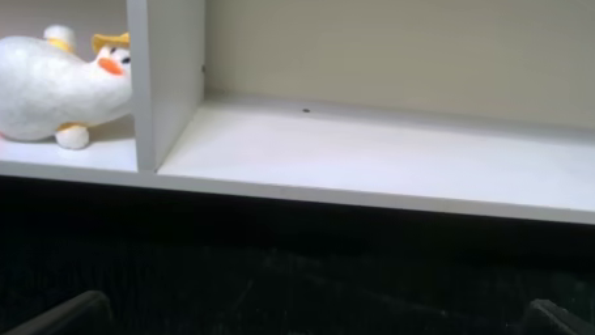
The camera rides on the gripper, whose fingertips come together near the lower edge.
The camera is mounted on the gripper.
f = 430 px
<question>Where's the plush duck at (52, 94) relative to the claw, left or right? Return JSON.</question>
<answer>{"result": "left"}</answer>
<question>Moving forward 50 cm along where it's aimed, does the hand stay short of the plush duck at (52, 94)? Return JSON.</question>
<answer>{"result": false}</answer>
